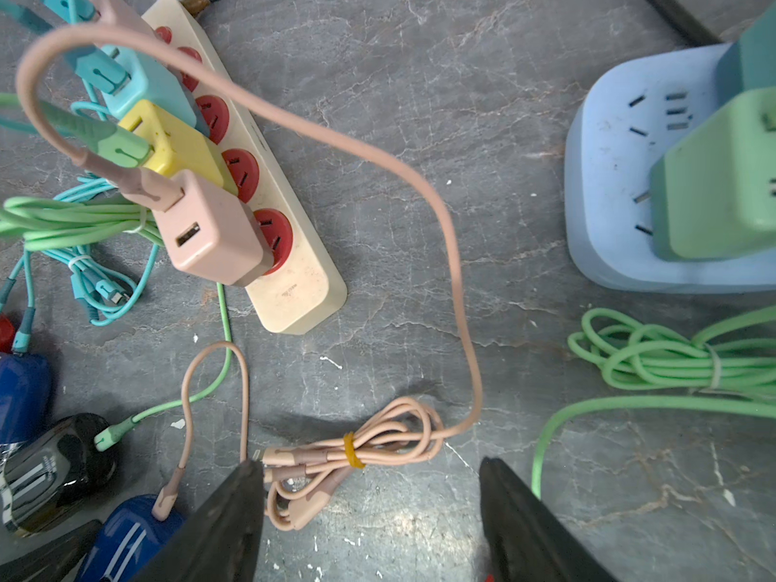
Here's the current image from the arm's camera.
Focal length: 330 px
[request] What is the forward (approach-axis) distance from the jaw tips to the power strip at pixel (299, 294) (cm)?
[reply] 9.6
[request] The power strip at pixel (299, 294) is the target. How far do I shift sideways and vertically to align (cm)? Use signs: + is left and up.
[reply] (+4.1, +0.6)
